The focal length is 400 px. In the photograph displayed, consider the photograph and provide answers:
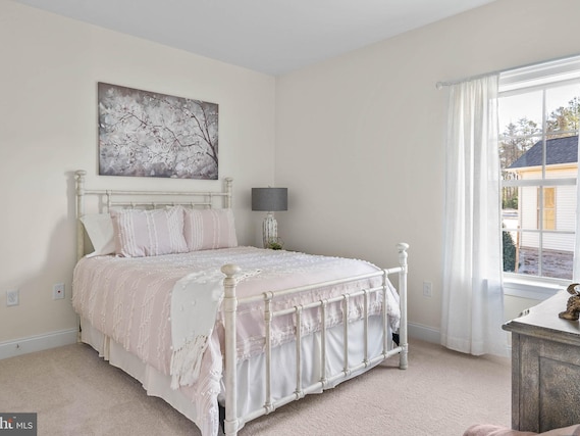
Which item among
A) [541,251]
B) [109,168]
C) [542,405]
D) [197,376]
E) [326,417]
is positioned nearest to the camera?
[542,405]

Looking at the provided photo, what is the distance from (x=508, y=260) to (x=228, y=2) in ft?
9.39

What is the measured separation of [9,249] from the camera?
2.96 metres

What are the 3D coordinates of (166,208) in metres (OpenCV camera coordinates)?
(-1.10, -0.08, 3.54)

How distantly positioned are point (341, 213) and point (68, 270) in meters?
2.46

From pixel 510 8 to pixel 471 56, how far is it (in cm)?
37

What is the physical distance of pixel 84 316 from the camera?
3.01 metres

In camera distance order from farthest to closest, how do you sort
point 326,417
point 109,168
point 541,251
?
1. point 109,168
2. point 541,251
3. point 326,417

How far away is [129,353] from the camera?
250cm

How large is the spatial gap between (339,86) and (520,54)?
5.30ft

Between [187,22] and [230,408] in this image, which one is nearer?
[230,408]

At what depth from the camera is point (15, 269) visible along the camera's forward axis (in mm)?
2988

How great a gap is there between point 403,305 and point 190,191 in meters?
2.30

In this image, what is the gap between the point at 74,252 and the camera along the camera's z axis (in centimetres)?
327

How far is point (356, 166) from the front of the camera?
378 cm

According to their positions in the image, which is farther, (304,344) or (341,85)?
(341,85)

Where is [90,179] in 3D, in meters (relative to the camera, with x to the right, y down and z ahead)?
(-1.67, -0.32, 3.33)

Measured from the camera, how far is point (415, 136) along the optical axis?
131 inches

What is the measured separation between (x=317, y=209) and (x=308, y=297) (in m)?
2.02

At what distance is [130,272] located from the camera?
2.52m

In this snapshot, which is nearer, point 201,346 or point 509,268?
point 201,346

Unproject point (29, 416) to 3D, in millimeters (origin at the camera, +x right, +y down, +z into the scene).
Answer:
(-1387, 1051, 2120)

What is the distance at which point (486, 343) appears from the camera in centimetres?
284
